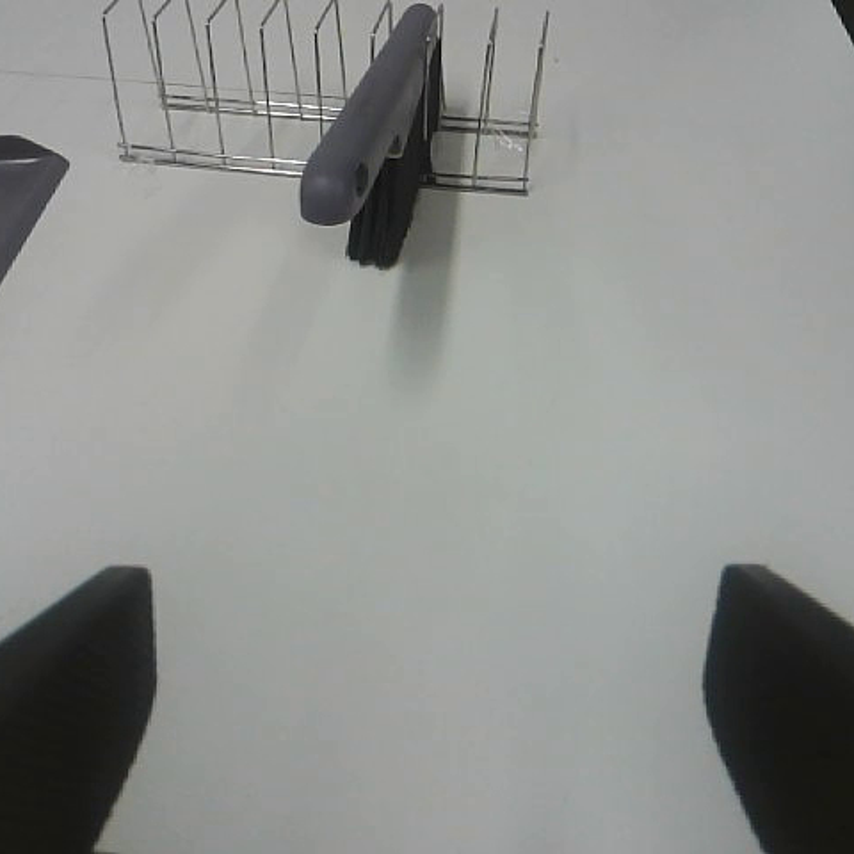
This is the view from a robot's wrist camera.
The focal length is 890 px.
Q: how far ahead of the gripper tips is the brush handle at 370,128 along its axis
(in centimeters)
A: 38.2cm in the pointing direction.
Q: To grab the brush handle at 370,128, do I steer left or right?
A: Pretty sure it's left.
